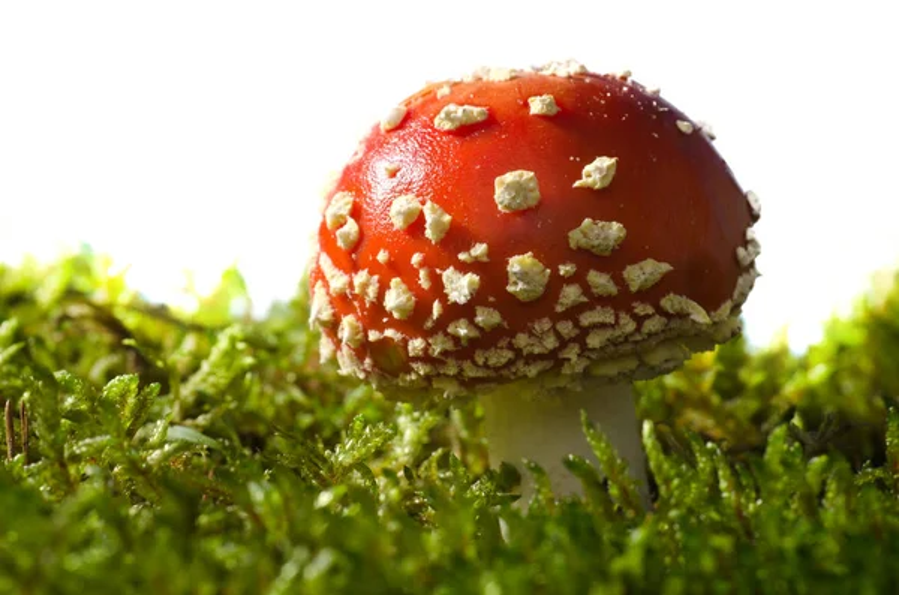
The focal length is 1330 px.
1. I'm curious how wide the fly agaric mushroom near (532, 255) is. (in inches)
2 in
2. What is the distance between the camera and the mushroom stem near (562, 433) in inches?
7 in
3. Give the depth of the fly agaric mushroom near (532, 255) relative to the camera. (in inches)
7 in
